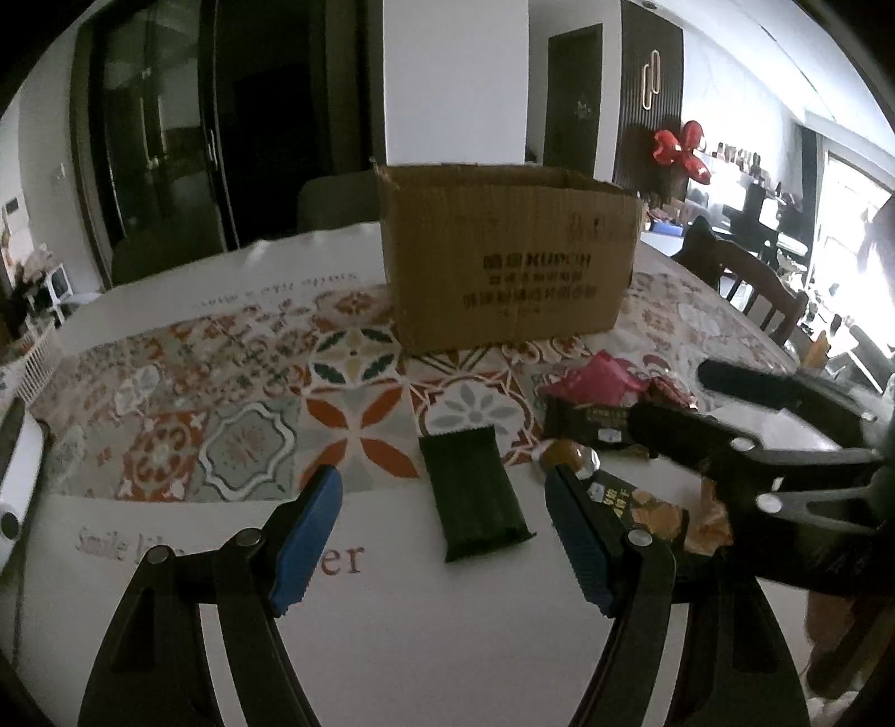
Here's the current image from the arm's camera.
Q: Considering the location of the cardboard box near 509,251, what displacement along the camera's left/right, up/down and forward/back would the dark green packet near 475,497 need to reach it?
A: Right: 3.3 cm / up: 17.2 cm / forward: 5.8 cm
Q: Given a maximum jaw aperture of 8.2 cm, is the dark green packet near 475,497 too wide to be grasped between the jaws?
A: No
